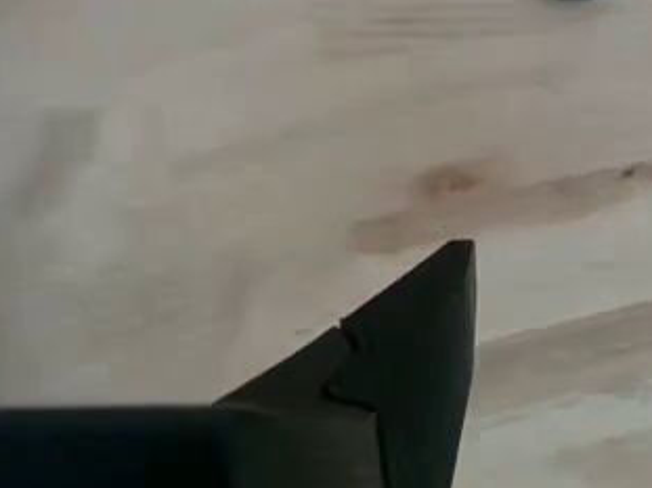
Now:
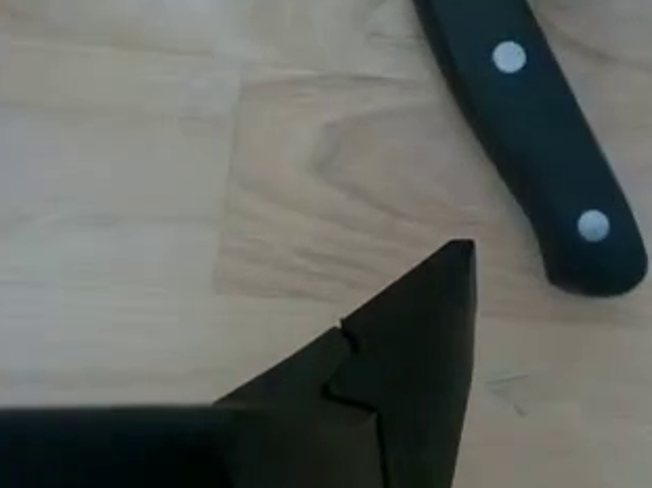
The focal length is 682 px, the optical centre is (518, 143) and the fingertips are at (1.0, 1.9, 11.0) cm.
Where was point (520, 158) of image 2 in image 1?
out of view
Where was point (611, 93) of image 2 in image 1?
out of view
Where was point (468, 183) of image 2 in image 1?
out of view
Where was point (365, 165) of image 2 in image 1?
out of view
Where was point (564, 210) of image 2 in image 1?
out of view
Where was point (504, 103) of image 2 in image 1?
out of view
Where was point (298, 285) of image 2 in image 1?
[384, 45]
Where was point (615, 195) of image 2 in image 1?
out of view
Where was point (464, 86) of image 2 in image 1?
out of view
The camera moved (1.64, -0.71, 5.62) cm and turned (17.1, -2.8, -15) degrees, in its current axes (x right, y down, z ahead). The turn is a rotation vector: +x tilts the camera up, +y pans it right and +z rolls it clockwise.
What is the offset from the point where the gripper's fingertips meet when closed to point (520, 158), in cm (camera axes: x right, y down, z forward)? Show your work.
Match in image 1: out of view, so can't triangulate
Depth by eye ≈ 13.8 cm
Right of the camera = (x - centre x) · depth / focal length = (520 - 518) · 13.8 / 682 = 0.0 cm
Down from the camera = (y - centre y) · depth / focal length = (158 - 143) · 13.8 / 682 = 0.3 cm
Offset = (right, down, depth) - fingertips = (0.0, 0.3, 13.8) - (1.0, 1.9, 11.0) = (-1.0, -1.6, 2.8) cm
Between the fingers? no
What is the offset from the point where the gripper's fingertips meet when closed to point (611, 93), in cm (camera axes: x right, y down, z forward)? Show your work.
Match in image 1: out of view, so can't triangulate
Depth by eye ≈ 14.9 cm
Right of the camera = (x - centre x) · depth / focal length = (611 - 518) · 14.9 / 682 = 2.0 cm
Down from the camera = (y - centre y) · depth / focal length = (93 - 143) · 14.9 / 682 = -1.1 cm
Offset = (right, down, depth) - fingertips = (2.0, -1.1, 14.9) - (1.0, 1.9, 11.0) = (1.0, -3.0, 3.9) cm
Between the fingers? no
